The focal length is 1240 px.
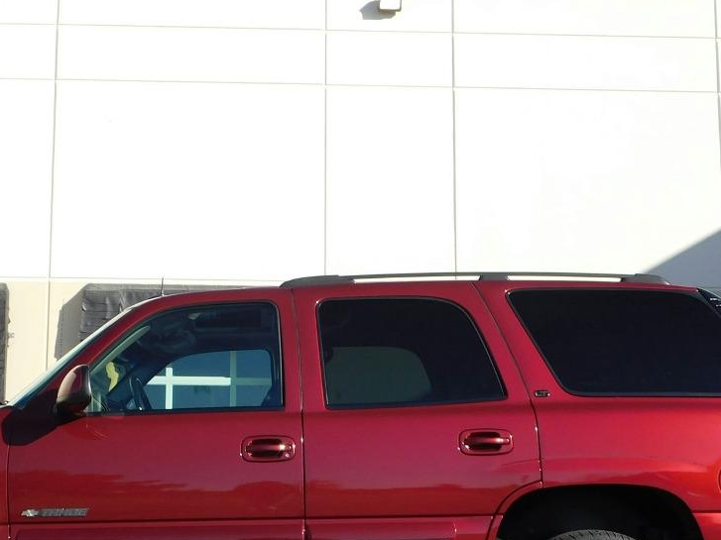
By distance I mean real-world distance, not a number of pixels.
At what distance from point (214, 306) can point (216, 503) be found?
97 cm

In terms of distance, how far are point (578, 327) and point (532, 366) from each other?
1.09 feet

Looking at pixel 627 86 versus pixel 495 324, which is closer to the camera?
pixel 495 324

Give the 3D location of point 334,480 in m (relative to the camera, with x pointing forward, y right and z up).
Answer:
(5.36, -0.11, -0.91)

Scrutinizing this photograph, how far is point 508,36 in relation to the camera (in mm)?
14068

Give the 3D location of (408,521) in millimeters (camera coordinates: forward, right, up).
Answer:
(5381, 206, -1090)

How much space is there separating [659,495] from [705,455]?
11.3 inches

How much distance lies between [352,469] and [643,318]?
1.56m

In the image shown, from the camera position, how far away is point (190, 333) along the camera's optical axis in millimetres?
5751

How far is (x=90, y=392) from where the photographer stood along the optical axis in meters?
5.30

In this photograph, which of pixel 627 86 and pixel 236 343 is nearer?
pixel 236 343

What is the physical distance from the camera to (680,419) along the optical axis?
555 centimetres

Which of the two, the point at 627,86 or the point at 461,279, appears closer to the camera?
the point at 461,279

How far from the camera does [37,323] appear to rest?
12.8 meters

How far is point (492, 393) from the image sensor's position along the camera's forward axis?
18.4 ft

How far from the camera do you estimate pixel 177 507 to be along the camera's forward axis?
5.30 metres

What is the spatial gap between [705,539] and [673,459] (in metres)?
0.37

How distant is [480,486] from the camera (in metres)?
5.41

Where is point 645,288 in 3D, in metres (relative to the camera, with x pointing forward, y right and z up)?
(5.97, 1.33, -0.09)

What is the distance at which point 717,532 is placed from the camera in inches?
216

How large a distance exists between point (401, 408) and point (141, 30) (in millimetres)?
9095
